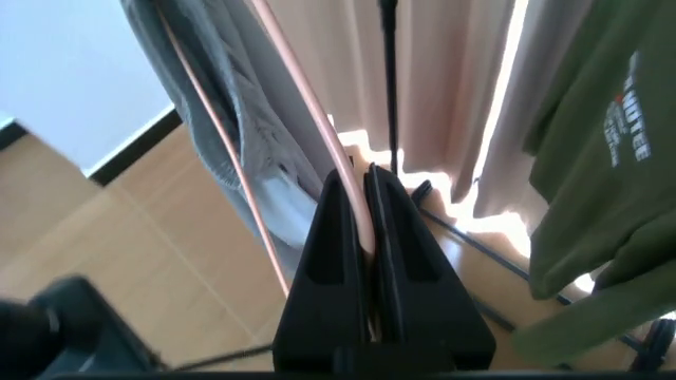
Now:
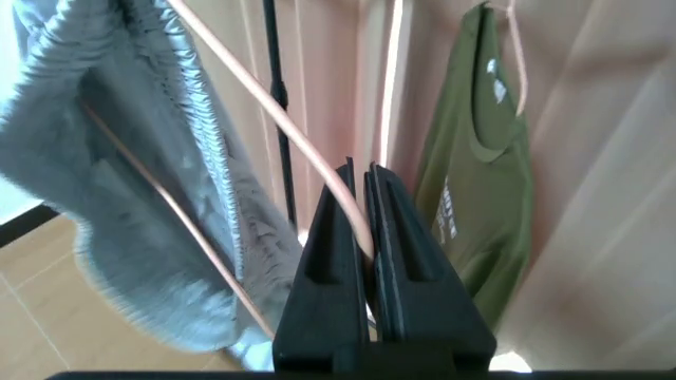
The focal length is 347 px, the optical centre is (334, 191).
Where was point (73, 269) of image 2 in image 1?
[184, 189]
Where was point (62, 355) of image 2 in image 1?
[191, 263]
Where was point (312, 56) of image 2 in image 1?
out of view
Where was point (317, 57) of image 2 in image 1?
out of view
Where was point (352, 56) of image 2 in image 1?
out of view
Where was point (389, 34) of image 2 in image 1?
out of view
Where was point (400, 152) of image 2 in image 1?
[536, 49]
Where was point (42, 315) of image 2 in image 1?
[168, 228]
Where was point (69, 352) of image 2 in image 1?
[194, 259]
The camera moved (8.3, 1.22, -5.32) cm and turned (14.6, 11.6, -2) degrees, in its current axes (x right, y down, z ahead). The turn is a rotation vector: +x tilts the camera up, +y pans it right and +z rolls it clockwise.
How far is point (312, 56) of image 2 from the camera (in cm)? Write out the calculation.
Match in image 1: out of view, so can't triangulate
Depth by eye ≈ 76.6 cm
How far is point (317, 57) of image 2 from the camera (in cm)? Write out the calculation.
Match in image 1: out of view, so can't triangulate
Depth by eye ≈ 76.5 cm
